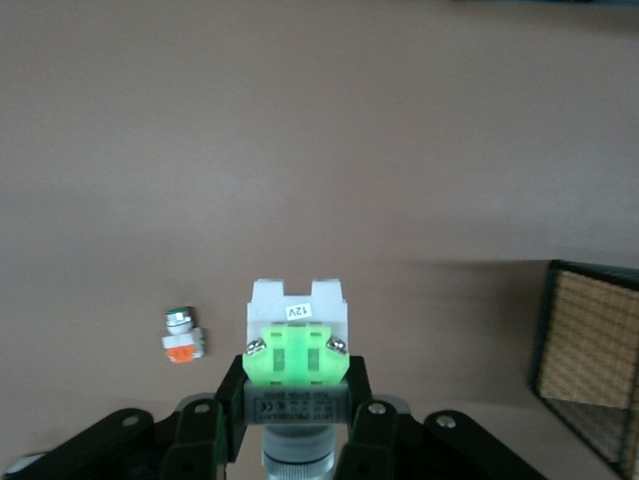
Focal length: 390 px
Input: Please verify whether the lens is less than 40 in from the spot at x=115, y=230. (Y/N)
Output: Y.
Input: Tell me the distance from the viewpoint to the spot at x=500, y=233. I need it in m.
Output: 0.448 m.
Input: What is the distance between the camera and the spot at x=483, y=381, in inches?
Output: 18.4 in.
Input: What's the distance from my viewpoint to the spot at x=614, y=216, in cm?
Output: 43.5 cm.
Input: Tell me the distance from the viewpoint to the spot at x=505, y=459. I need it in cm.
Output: 9.3 cm.
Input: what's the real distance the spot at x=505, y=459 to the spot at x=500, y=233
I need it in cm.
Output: 39.5 cm.
